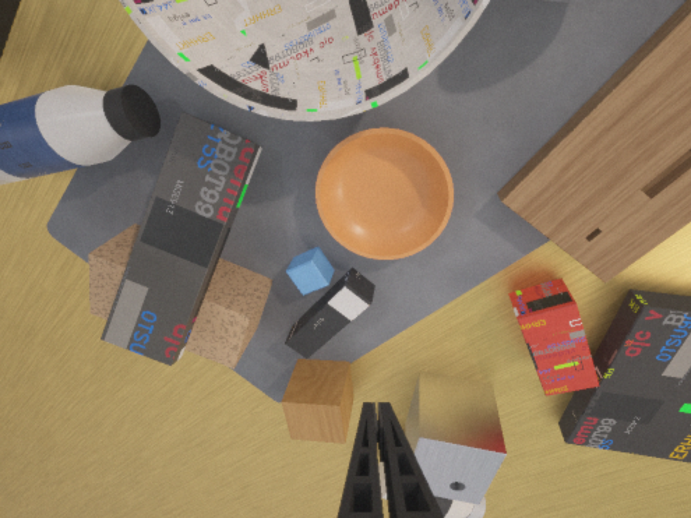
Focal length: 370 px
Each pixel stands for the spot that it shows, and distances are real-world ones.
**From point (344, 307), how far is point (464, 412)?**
~13.3 centimeters

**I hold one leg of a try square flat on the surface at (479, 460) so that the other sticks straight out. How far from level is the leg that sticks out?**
~90 deg

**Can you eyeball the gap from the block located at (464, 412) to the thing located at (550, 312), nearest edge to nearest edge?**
~4.0 centimeters

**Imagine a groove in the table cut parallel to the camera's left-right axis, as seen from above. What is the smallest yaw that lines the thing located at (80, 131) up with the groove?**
~14 deg

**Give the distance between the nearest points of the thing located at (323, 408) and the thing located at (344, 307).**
~2.5 centimeters

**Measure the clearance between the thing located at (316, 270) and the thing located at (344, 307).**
~0.8 centimeters

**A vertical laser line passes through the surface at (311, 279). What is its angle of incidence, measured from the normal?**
~1 deg

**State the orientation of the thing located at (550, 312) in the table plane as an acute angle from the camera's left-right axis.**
~62 deg

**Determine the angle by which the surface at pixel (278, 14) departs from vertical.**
~46 deg

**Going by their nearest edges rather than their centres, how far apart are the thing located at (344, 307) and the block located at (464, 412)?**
~9.0 centimeters

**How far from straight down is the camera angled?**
~32 deg

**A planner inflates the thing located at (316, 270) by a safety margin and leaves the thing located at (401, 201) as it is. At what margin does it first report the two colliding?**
~2.4 centimeters

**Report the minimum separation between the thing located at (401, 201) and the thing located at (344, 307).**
~2.4 centimeters

